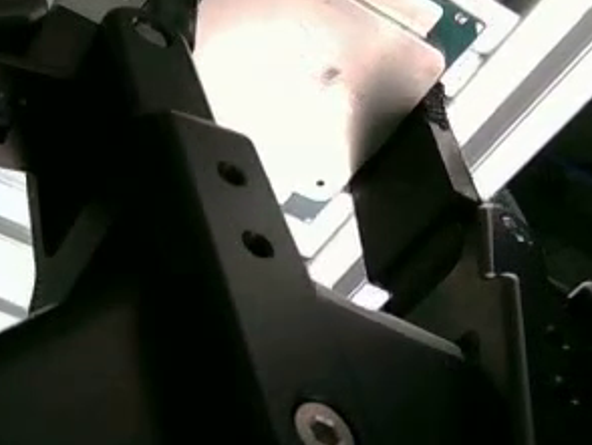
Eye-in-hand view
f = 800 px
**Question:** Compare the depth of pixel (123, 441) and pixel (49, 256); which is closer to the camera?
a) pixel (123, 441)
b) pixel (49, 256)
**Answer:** a

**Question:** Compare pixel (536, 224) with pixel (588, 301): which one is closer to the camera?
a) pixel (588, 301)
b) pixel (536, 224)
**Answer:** a

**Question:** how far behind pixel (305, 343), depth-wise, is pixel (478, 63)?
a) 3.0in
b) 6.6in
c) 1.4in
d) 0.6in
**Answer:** b

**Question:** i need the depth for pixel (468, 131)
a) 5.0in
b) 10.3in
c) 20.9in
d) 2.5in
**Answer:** b

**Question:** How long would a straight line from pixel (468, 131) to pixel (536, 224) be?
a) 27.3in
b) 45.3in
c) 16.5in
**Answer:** b

